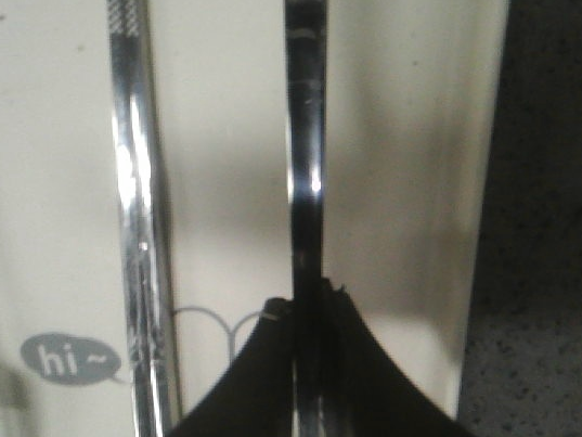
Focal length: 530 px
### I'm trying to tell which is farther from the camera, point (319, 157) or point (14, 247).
point (14, 247)

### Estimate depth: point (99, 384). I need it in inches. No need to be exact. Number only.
7

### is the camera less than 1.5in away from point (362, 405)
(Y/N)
N

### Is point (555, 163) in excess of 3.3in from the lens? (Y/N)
Y

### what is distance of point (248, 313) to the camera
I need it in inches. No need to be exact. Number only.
6

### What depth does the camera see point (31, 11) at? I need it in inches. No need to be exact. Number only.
5

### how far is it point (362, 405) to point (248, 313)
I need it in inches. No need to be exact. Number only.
3

